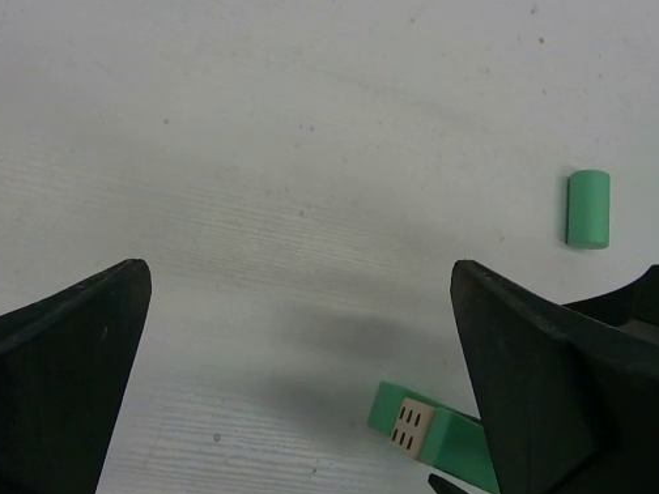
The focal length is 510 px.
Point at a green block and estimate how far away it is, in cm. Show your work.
Pixel: (454, 448)
Edges: (428, 463), (453, 410)
Apparent size = sqrt((453 - 428)**2 + (463 - 410)**2) = 59 px
Real size ~ 3.0 cm
Depth = focal length * real size / apparent size = 510 * 3.0 / 59 = 25.9 cm
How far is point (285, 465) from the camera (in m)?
0.30
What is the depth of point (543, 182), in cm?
41.2
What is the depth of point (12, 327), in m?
0.10
